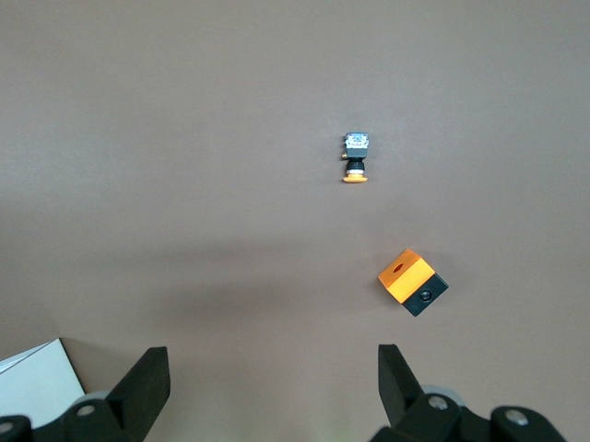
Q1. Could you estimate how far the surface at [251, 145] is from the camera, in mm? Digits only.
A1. 597

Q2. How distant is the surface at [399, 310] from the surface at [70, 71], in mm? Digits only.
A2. 693

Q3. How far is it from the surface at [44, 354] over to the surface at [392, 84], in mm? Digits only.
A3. 739

